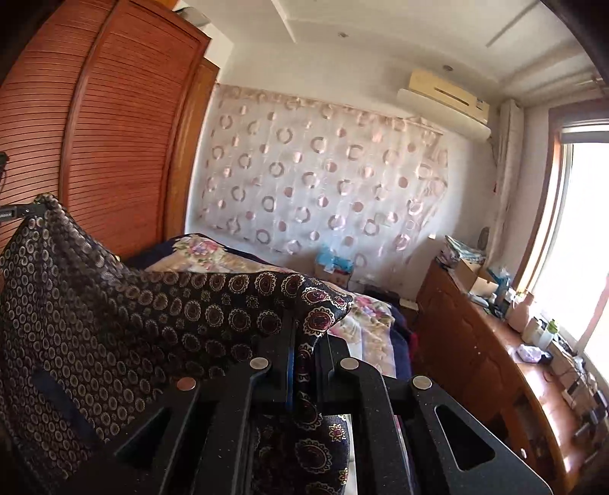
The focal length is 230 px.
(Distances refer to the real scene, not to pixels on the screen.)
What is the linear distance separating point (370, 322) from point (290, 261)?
1173 millimetres

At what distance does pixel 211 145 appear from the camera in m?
1.97

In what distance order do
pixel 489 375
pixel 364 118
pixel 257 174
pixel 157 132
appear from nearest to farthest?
pixel 489 375, pixel 157 132, pixel 364 118, pixel 257 174

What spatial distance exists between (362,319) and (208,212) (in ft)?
5.95

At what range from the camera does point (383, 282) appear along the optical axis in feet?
6.52

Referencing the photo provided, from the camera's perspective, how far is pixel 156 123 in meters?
0.90

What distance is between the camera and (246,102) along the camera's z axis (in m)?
1.78

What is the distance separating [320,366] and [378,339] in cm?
98.7

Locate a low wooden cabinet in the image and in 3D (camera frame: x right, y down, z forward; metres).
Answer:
(483, 354), at (0.888, 0.480, 0.834)

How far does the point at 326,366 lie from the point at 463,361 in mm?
1345

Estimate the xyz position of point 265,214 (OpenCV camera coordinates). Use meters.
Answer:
(-0.354, -0.387, 2.059)

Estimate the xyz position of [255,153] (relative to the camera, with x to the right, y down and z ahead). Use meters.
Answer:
(-0.441, -0.928, 1.917)

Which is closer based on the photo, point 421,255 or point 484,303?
point 484,303

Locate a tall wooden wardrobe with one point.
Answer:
(114, 126)

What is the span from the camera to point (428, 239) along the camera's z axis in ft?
6.03

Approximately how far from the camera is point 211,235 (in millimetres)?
2224

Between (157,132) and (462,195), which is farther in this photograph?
(462,195)

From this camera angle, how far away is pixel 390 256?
6.305ft

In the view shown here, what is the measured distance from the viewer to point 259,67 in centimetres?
167.8
